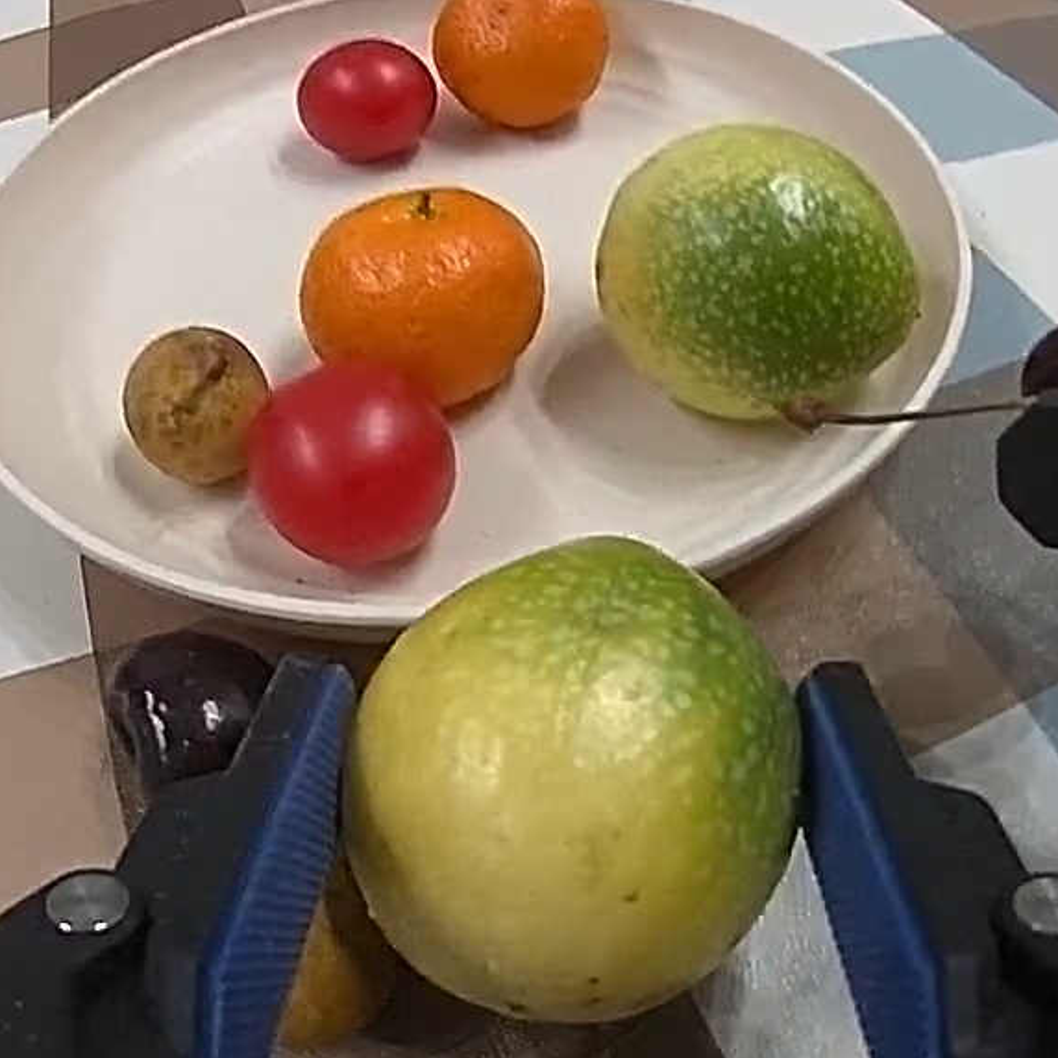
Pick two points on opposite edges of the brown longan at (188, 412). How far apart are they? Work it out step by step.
Actual size ≈ 3.0 cm
Edges: (169, 475), (215, 329)
Apparent size = √((215 - 169)² + (475 - 329)²) = 153 px
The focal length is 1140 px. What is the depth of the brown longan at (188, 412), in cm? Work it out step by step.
Distance = focal length · actual size / apparent size = 1140 · 3.0 / 153 = 22.4 cm
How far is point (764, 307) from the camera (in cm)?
20.1
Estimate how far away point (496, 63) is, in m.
0.298
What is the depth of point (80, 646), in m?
0.198
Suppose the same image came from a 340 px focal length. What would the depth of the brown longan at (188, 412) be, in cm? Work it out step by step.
Distance = focal length · actual size / apparent size = 340 · 3.0 / 153 = 6.7 cm
